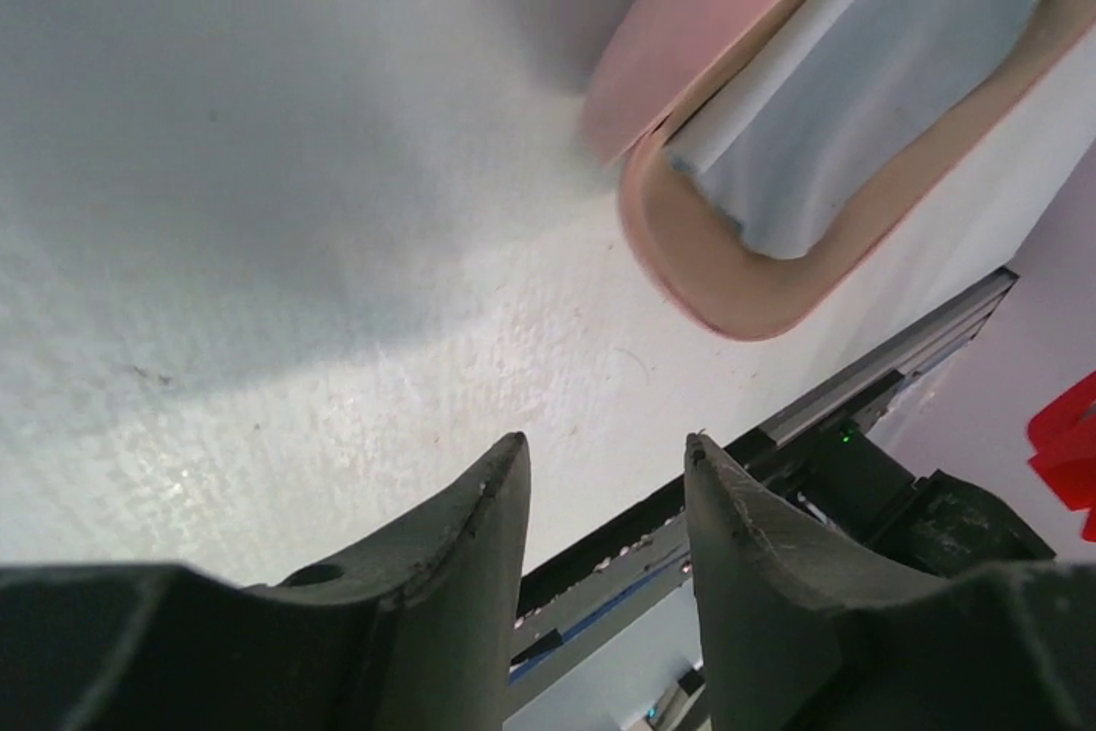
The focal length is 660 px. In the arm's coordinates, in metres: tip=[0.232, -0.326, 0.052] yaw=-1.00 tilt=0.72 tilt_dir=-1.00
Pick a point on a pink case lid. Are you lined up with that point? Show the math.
Pink case lid: at (678, 34)
Spot straight below the gripper: (497, 341)
Error right in the picture ≈ 0.020 m
Error up in the picture ≈ 0.083 m
Picture right, in the arm's axes = (cos(yaw), sin(yaw)) = (cos(-1.00), sin(-1.00)) = (0.540, -0.841)
Picture up, in the arm's axes = (-sin(yaw), cos(yaw)) = (0.841, 0.540)
Move = error right × picture right + error up × picture up = 0.020 × (0.540, -0.841) + 0.083 × (0.841, 0.540) = (0.081, 0.028) m
Goal = tip + move = (0.232, -0.326) + (0.081, 0.028) = (0.313, -0.298) m
Distance to move = √(0.081² + 0.028²) = 0.086 m
Lined up (within 0.02 m)? 0.086 ≥ 0.02, so no
